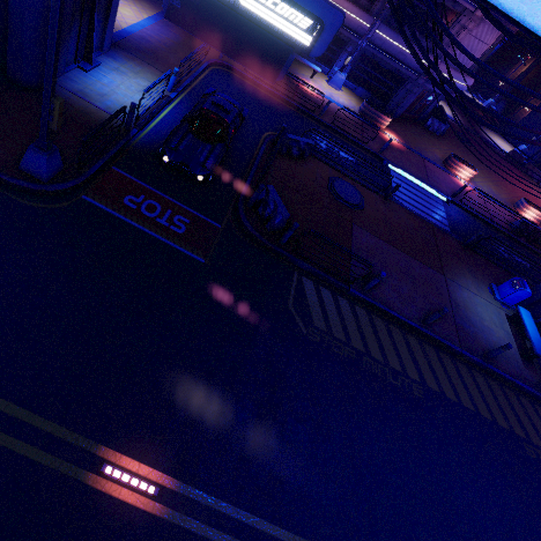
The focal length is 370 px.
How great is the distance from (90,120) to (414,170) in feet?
63.6

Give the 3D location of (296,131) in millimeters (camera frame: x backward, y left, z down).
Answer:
(-19610, -1367, -7606)

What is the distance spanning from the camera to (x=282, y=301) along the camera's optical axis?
1209 cm

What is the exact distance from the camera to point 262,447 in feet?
30.1

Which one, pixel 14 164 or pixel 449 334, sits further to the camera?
pixel 449 334

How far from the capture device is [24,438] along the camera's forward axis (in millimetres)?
6817

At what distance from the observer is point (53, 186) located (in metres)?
9.78

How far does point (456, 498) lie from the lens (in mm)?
11279

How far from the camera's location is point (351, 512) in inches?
373

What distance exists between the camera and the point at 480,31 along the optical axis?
23.9 m

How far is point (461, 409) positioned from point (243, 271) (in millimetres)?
8576

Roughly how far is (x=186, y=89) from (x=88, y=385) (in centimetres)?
1417

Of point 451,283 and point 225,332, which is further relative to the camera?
point 451,283

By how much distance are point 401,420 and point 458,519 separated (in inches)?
98.5

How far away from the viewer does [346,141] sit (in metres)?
22.0

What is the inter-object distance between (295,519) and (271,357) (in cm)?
358

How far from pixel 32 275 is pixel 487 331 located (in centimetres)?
1702

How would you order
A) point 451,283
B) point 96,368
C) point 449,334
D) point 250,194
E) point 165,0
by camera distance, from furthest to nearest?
point 451,283
point 449,334
point 250,194
point 96,368
point 165,0

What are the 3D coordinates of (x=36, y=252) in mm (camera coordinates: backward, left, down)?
(-8731, 5879, -458)

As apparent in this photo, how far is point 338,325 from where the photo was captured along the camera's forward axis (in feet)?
41.9

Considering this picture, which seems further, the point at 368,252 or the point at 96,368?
the point at 368,252

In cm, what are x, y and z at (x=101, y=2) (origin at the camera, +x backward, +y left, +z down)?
(-1262, 647, -1025)

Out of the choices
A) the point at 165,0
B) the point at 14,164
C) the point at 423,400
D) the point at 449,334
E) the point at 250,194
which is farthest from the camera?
the point at 449,334
